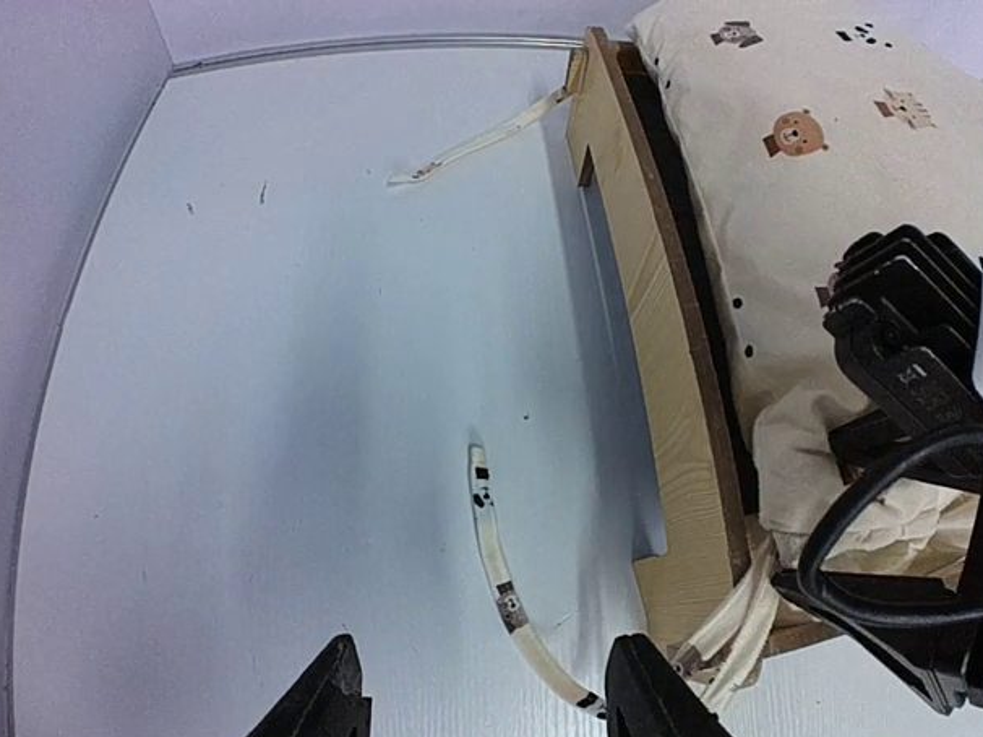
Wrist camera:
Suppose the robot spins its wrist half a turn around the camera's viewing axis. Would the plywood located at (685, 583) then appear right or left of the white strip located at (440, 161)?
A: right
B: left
B
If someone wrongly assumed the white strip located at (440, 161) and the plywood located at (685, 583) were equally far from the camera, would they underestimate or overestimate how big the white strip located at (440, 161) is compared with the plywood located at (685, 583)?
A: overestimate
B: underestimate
B
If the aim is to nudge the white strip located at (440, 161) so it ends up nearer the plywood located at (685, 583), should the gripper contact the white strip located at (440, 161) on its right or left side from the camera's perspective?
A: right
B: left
B
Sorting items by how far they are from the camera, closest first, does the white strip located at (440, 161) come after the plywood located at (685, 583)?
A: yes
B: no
A
